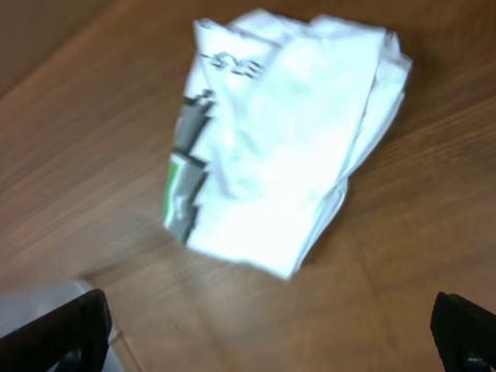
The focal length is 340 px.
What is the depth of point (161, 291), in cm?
30.4
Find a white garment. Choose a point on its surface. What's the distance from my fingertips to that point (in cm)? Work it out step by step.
Where the fingertips would meet: pixel (278, 308), depth: about 9.5 cm
White garment: pixel (295, 87), depth: about 23.0 cm
Ahead = object depth - fingertip depth = 23.0 - 9.5 = 13.5 cm
Right of the fingertips: about 1.1 cm
Down from the fingertips: about -10.2 cm
Straight-line distance = sqrt(ahead^2 + right^2 + down^2) = sqrt(13.5^2 + 1.1^2 + (-10.2)^2) = 17.0 cm
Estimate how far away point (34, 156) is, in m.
0.354
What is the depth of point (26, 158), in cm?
35.8
